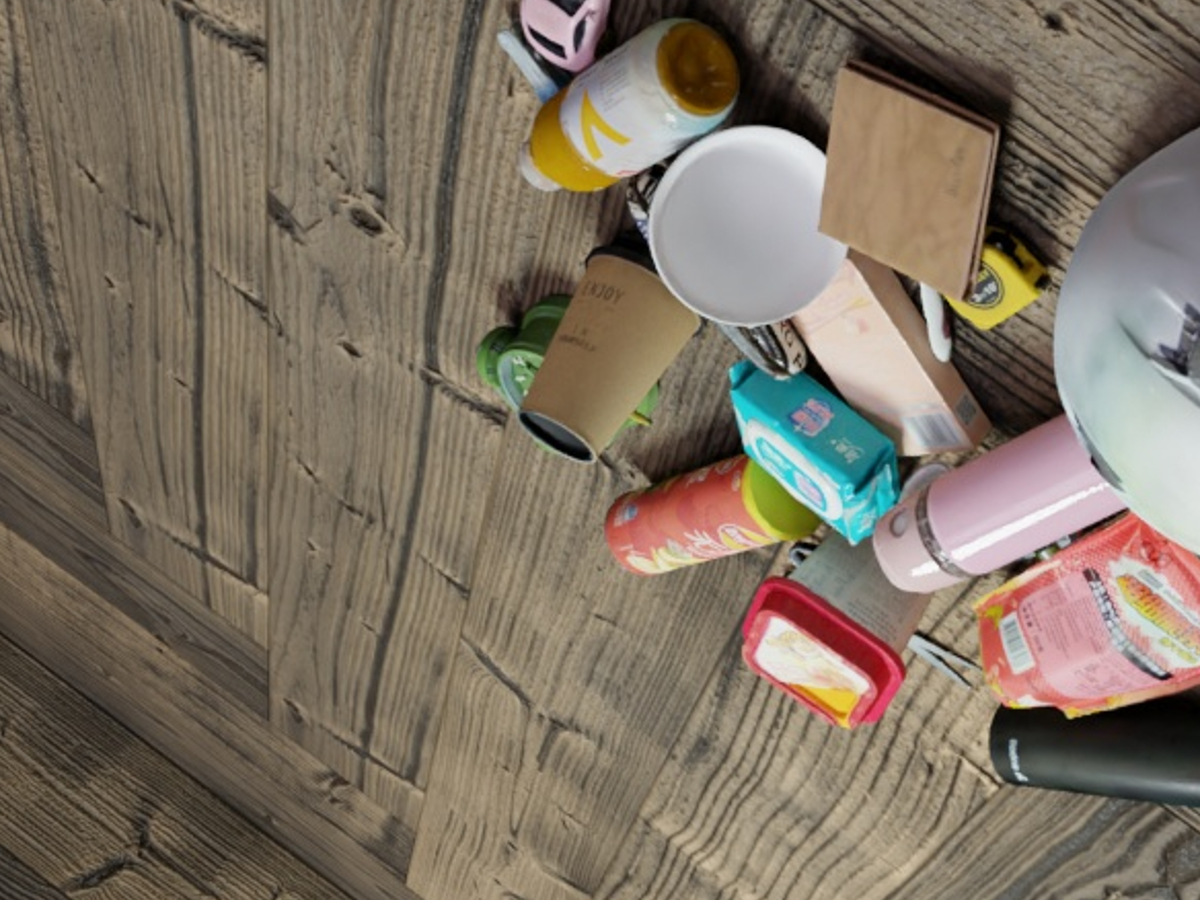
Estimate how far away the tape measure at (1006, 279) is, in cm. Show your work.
Endpoints: (1024, 242), (974, 327)
True size: about 5.6 cm
Apparent size = sqrt((1024 - 974)^2 + (327 - 242)^2) = 99 px
Focal length: about 1890 px
Depth = focal length * true size / apparent size = 1890 * 5.6 / 99 = 106.9 cm
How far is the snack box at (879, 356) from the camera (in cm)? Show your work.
Endpoints: (846, 256), (971, 451)
True size: about 14.5 cm
Apparent size = sqrt((971 - 846)^2 + (451 - 256)^2) = 232 px
Depth = focal length * true size / apparent size = 1890 * 14.5 / 232 = 118.1 cm
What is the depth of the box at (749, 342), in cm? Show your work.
Endpoints: (634, 178), (792, 374)
True size: about 15.8 cm
Apparent size = sqrt((792 - 634)^2 + (374 - 178)^2) = 252 px
Depth = focal length * true size / apparent size = 1890 * 15.8 / 252 = 118.5 cm
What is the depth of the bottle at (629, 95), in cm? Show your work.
Endpoints: (523, 176), (730, 45)
True size: about 14.6 cm
Apparent size = sqrt((730 - 523)^2 + (176 - 45)^2) = 245 px
Depth = focal length * true size / apparent size = 1890 * 14.6 / 245 = 112.6 cm
